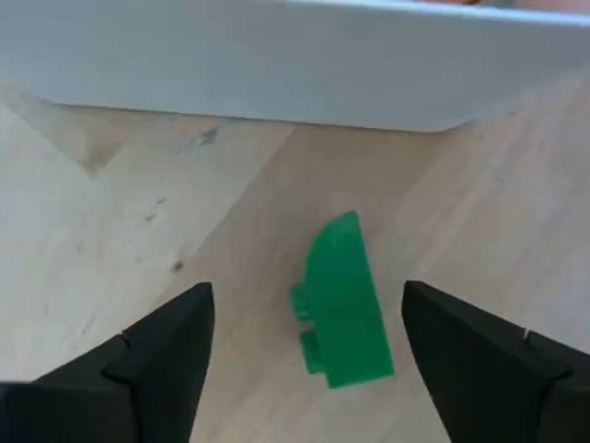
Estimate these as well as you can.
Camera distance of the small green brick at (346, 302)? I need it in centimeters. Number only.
11.5
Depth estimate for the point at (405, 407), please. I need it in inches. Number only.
5.5
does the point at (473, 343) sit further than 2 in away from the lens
Yes.
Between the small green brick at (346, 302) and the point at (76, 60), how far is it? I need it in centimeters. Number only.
9.5
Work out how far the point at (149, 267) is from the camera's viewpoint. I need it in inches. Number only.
5.4
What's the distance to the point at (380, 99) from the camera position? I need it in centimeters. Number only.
11.0
